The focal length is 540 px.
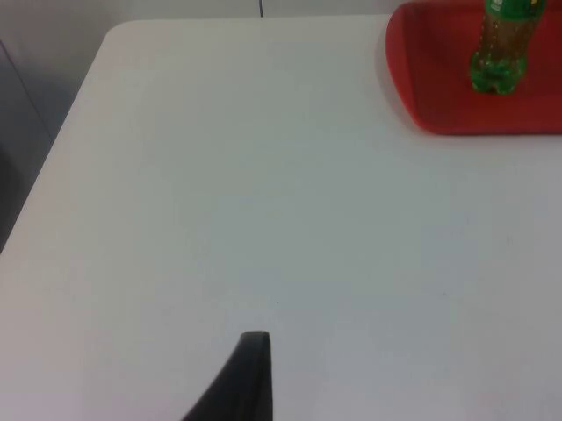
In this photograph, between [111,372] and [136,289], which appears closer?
[111,372]

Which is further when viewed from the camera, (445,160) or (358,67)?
(358,67)

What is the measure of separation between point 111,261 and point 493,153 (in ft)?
1.278

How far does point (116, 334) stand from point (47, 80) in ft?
1.859

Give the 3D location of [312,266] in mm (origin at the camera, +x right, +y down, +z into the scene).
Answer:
(25, 41, 476)

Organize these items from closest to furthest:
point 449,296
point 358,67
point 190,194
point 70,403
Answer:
point 70,403 < point 449,296 < point 190,194 < point 358,67

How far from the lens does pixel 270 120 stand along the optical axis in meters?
0.608

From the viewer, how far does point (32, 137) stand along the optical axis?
94.7cm

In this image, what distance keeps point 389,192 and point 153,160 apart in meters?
0.250

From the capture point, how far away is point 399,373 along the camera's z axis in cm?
41.0

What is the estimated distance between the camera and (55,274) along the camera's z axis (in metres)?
0.486

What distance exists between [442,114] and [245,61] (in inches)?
10.03

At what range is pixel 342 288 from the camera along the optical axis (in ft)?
1.509

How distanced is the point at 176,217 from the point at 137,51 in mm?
304

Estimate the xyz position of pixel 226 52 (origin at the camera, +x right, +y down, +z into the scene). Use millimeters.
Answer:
(-74, -217, 698)

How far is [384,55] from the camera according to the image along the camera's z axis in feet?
2.214

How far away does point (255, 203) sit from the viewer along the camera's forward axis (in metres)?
0.528

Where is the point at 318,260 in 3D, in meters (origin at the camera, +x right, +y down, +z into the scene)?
(0.030, 0.036, 0.481)

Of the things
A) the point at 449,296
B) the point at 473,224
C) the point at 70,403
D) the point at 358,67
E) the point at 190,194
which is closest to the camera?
the point at 70,403

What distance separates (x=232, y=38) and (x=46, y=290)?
1.356 feet

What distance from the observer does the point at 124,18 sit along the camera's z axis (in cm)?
76.2

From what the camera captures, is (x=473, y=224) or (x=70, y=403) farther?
(x=473, y=224)

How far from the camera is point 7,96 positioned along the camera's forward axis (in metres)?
0.884
